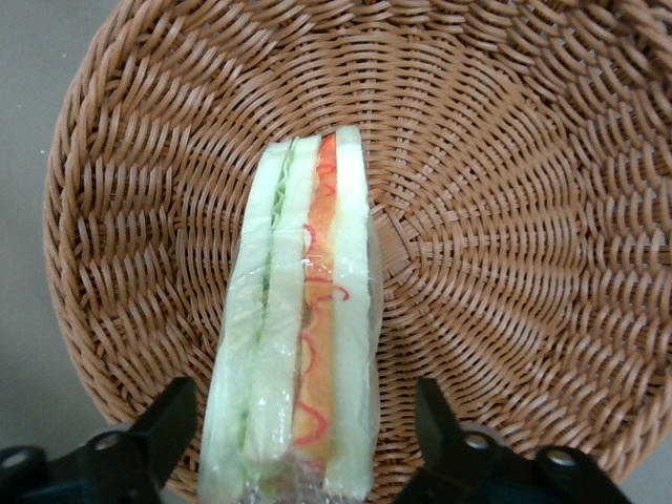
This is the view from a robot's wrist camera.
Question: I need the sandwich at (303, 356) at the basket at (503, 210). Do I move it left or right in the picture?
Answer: right

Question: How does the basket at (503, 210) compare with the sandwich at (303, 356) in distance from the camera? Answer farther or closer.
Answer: farther

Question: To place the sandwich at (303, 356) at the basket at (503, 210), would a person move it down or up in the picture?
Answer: up

